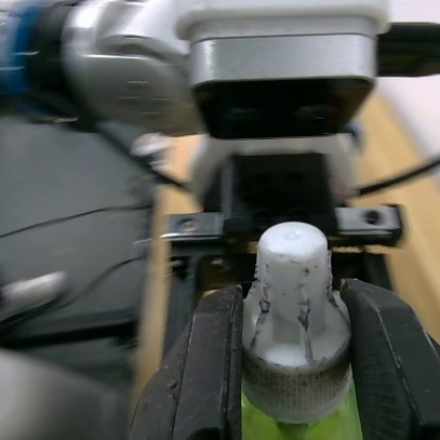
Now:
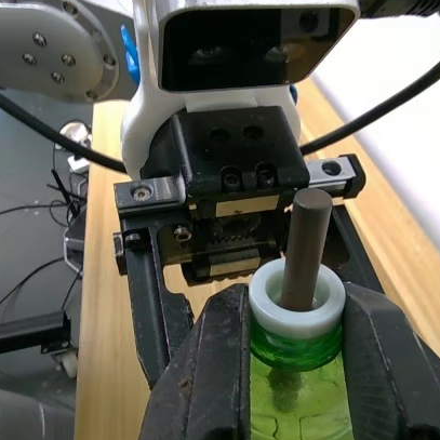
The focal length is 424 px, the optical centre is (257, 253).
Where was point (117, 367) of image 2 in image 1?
hidden
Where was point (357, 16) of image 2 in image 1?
moved
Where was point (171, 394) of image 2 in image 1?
on the gripper
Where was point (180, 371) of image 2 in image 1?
on the gripper
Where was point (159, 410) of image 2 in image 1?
on the gripper
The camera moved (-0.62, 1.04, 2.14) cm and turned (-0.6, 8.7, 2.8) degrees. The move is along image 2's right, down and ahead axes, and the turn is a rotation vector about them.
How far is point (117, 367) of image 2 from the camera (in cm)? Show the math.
Match in image 1: hidden, so can't triangulate
Depth by eye ≈ 26.8 cm
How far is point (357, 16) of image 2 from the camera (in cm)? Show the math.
Match in image 1: it moved, so can't triangulate
Depth by eye ≈ 9.2 cm
